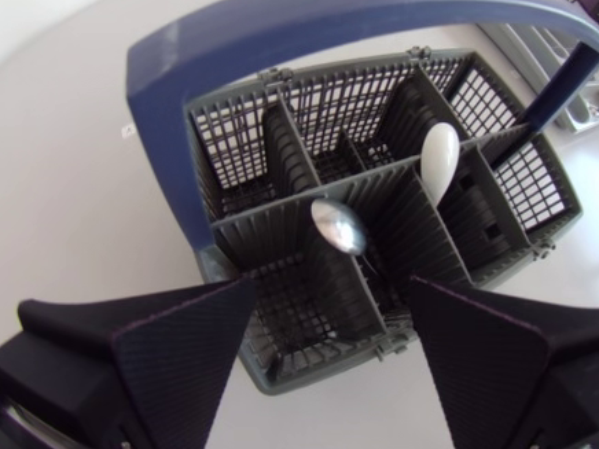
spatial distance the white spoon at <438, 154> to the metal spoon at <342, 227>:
6.3 cm.
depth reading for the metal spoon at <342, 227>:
13.9 cm.
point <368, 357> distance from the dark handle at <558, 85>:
18.4 cm.
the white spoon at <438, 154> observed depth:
14.3 cm.
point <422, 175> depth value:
15.6 cm.
